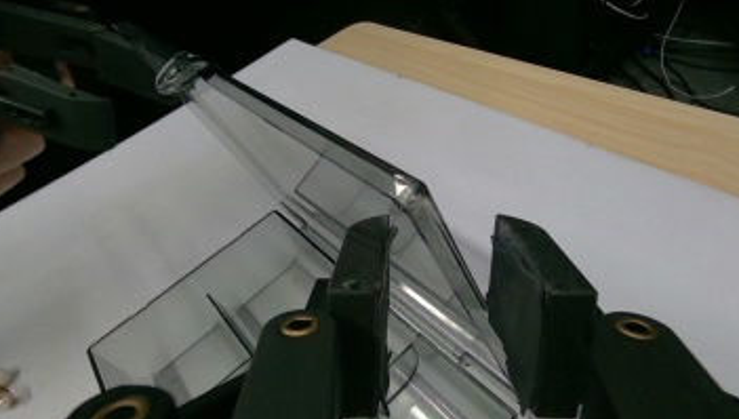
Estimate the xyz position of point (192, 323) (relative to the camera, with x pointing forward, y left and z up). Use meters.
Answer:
(0.275, 0.105, -0.068)

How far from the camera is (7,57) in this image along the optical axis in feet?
0.754

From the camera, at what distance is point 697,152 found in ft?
0.994

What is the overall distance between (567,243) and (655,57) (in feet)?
5.086

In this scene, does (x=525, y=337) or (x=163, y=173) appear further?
(x=163, y=173)

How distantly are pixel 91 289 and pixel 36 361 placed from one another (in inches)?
2.27

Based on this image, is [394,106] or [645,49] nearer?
[394,106]

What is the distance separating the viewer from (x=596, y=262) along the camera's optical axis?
0.804 feet

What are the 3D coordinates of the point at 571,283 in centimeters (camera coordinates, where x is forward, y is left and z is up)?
(7.2, -3.3, -1.2)

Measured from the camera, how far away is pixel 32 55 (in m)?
0.231

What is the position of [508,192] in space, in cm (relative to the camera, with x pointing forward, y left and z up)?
(29.9, -9.2, 1.1)

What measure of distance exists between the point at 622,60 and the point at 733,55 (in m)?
0.315

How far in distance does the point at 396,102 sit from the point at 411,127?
45 mm

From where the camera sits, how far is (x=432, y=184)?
1.068 ft

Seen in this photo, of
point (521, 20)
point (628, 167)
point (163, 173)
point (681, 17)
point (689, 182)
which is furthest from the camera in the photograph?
point (681, 17)

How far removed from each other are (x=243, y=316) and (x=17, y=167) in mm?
144

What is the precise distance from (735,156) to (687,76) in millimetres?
1344

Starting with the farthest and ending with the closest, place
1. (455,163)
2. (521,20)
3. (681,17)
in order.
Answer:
(681,17), (521,20), (455,163)

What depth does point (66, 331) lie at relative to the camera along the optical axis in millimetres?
330

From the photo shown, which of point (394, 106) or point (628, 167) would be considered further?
point (394, 106)

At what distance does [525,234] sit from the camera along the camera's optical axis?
0.301 feet

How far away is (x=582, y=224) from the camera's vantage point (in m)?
0.264

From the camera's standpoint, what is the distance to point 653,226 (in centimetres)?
24.9
